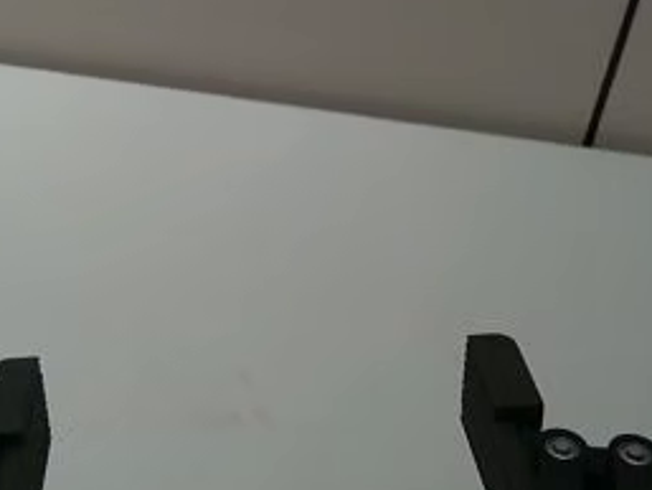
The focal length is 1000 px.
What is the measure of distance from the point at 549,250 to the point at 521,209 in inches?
0.98

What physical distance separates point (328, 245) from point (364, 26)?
10.6cm

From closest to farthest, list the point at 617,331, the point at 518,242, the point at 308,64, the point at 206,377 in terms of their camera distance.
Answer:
the point at 206,377, the point at 617,331, the point at 518,242, the point at 308,64

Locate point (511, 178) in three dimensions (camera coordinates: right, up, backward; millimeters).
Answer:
(81, 30, -449)

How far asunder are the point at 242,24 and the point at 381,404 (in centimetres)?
19.0

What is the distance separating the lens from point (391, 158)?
448 millimetres

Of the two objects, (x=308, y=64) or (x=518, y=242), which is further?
(x=308, y=64)

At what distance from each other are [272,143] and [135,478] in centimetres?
18.1

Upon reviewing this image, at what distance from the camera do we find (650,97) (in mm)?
459

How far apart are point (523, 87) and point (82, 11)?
20.6 cm

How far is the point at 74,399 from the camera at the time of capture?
0.330m

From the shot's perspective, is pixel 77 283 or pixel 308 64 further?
pixel 308 64

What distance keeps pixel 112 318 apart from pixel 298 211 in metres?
0.094

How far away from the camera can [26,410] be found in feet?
0.538

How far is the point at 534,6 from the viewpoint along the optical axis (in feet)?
1.412

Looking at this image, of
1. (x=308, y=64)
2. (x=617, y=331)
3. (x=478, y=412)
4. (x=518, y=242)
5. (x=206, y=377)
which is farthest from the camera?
(x=308, y=64)

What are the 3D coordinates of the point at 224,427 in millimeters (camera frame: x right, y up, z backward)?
(-33, -58, -331)

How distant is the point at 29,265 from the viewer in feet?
1.222

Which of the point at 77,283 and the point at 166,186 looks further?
the point at 166,186

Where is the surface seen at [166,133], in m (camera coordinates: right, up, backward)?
(-0.071, 0.050, -0.440)

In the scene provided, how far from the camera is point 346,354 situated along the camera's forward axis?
363mm

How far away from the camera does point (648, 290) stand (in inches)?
16.13

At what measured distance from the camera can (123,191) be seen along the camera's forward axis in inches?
16.10
